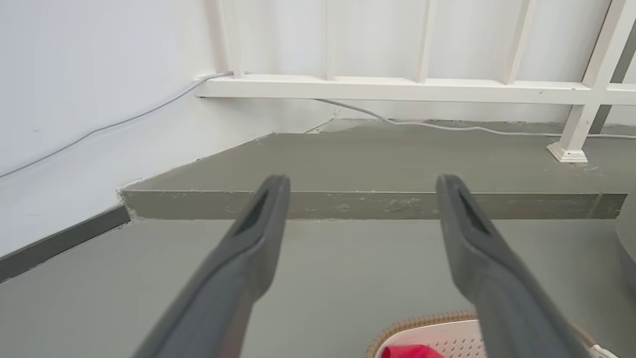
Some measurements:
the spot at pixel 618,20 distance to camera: 65.6 cm
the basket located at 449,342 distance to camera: 46.3 cm
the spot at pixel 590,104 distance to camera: 75.6 cm
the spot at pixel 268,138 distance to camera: 94.0 cm
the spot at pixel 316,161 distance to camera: 85.5 cm
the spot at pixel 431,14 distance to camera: 69.3 cm
